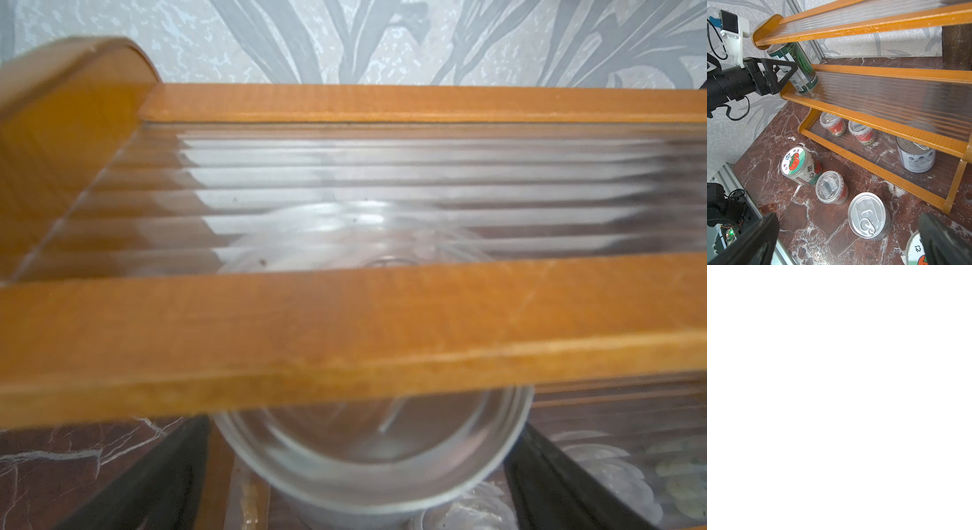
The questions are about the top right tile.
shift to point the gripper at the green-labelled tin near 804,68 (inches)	left: 4.6; up: 2.2
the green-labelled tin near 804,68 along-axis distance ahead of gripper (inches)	14.0
